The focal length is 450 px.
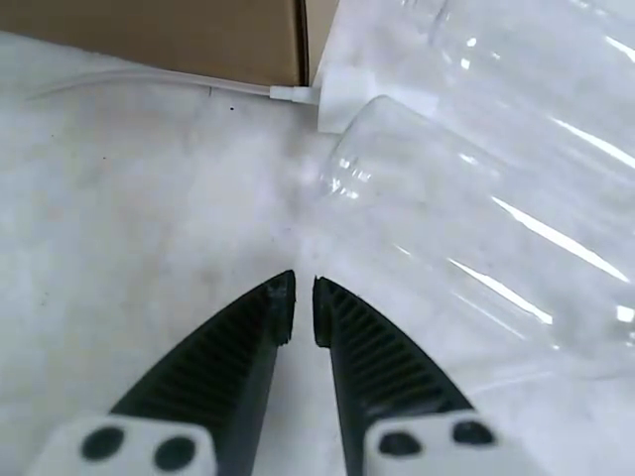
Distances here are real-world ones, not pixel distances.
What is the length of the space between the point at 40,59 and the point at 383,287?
0.513ft

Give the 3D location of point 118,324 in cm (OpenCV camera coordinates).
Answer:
(-6.7, 2.8, 14.5)

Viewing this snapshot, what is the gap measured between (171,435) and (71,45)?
0.509 feet

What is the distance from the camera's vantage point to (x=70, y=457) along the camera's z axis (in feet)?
0.229

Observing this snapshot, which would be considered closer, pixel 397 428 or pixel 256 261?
pixel 397 428

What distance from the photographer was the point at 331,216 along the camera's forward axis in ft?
0.517

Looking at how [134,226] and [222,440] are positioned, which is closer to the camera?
[222,440]

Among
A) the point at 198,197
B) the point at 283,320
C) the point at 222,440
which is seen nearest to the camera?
the point at 222,440

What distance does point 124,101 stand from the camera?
168 millimetres

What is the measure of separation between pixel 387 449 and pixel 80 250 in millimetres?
125

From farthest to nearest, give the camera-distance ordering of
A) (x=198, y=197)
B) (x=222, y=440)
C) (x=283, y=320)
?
(x=198, y=197) > (x=283, y=320) > (x=222, y=440)

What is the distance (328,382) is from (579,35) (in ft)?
0.556

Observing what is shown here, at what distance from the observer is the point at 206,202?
15.8 centimetres

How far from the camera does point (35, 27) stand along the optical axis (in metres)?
0.160

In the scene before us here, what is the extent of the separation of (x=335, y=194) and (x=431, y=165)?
3.7 cm

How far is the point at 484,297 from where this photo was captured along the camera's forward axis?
0.151 metres

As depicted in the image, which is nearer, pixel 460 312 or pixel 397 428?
pixel 397 428

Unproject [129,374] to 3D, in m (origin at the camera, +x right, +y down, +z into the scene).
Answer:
(-0.062, 0.043, 0.141)

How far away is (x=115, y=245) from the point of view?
0.500 ft

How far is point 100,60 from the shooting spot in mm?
172

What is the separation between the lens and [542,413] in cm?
14.1

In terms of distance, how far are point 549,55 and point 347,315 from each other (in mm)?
140

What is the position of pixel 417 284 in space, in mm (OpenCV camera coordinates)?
(31, 16, 151)
